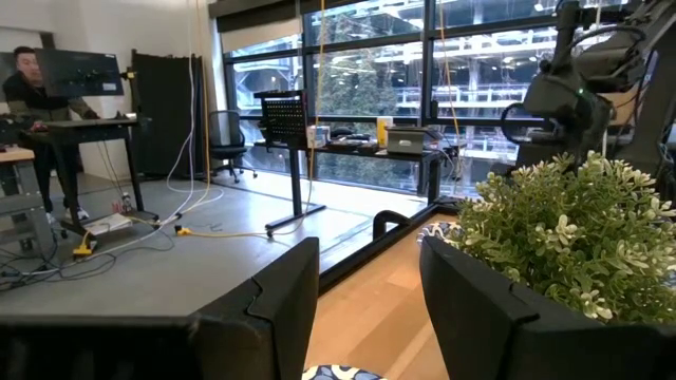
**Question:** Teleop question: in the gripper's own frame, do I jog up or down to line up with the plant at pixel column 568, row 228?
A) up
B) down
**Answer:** B

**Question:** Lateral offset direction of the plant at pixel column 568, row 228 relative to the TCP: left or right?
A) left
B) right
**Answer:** B

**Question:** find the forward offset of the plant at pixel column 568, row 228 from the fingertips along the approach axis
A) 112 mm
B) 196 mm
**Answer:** A

